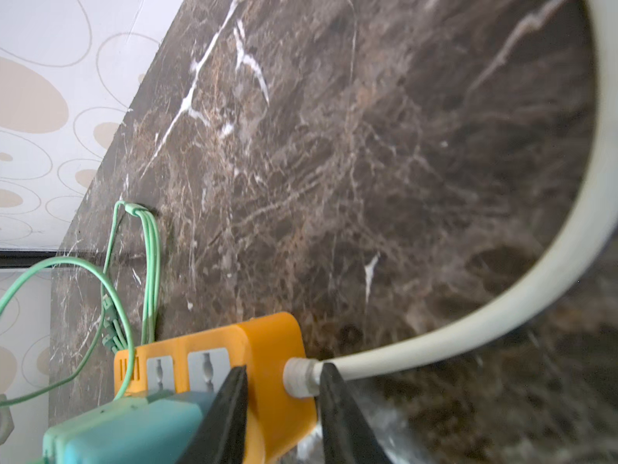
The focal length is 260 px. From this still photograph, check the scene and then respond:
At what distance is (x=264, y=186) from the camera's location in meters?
0.142

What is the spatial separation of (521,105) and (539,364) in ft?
0.220

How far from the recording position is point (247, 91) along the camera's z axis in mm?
157

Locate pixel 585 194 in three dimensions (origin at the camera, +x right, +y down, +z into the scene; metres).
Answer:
(0.069, -0.009, 0.072)

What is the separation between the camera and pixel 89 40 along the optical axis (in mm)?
258

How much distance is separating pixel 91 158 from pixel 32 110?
0.095 m

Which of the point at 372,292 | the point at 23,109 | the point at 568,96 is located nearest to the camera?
the point at 568,96

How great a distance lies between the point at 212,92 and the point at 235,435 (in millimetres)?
189

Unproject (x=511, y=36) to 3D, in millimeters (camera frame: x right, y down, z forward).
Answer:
(60, -55, 83)

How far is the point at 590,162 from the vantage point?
7.2 cm

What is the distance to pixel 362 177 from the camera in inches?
4.26

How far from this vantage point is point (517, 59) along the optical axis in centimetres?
8.2

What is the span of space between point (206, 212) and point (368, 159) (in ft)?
0.388

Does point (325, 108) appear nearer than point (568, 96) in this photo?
No

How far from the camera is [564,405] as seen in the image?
0.072 m

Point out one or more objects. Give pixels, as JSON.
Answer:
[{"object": "white cord", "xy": [516, 321]}]

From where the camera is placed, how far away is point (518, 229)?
0.079m

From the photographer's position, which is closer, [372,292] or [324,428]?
[324,428]
